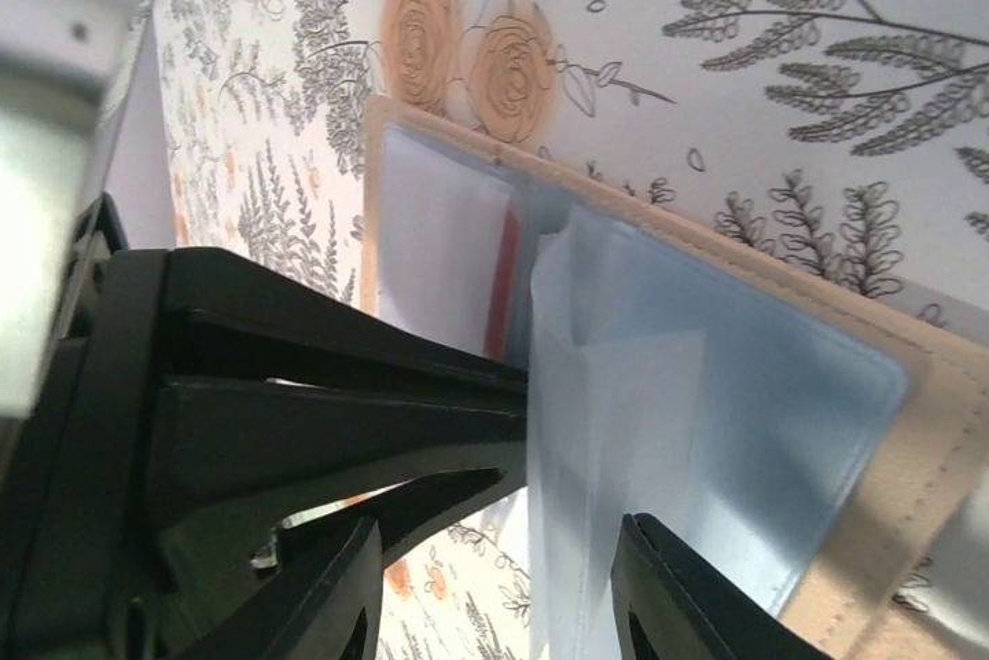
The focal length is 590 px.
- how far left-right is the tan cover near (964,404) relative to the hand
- Right by 2.3 inches.
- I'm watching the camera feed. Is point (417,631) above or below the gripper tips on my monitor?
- Below.
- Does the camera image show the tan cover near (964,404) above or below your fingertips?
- Above.
